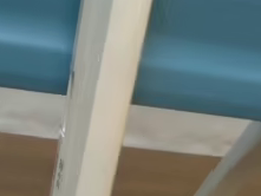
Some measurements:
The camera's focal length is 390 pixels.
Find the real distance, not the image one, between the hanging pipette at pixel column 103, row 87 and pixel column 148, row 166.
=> 39.7cm
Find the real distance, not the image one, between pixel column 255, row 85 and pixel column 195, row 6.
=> 4.7cm
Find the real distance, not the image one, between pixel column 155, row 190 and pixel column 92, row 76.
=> 36.2cm
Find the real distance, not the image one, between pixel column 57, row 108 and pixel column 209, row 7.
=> 35.2cm
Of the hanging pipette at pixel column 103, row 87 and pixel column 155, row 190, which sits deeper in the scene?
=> Pixel column 155, row 190
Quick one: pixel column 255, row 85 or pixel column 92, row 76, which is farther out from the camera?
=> Pixel column 255, row 85
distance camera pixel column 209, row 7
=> 16.7cm
